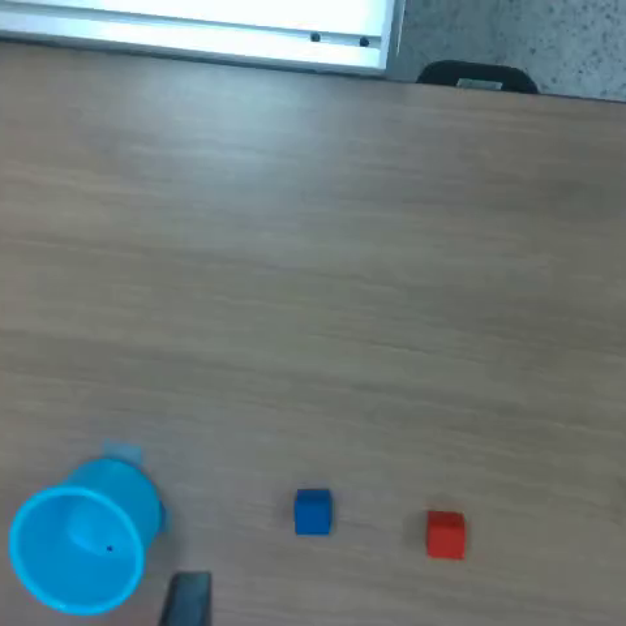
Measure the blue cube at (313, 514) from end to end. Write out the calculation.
Actual size ≈ 3.3 cm
Edge pixels: (313, 489), (313, 535)
Size in pixels = 535 − 489 = 46 px
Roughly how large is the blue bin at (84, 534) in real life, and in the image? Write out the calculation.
Actual size ≈ 9.4 cm
Edge pixels: (57, 485), (127, 597)
Size in pixels = √((127 − 57)² + (597 − 485)²) = 132 px
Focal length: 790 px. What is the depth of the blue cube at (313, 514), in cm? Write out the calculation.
Depth = focal length × actual size ÷ size in pixels = 790 × 3.3 ÷ 46 = 56.7 cm
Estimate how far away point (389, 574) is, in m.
0.62
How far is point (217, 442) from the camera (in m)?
0.61
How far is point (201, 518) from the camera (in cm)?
63.1
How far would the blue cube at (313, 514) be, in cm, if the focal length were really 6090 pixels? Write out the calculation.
Depth = focal length × actual size ÷ size in pixels = 6090 × 3.3 ÷ 46 = 436.9 cm
